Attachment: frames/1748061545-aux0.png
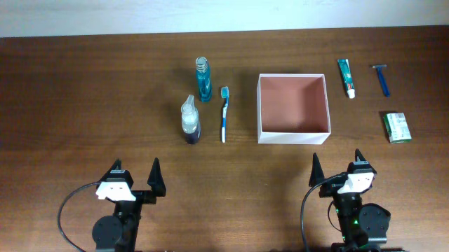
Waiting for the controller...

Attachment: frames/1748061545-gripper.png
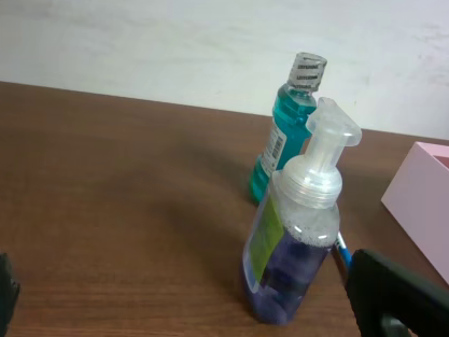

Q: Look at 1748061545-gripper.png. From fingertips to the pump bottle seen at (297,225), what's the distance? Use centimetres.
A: 16.5
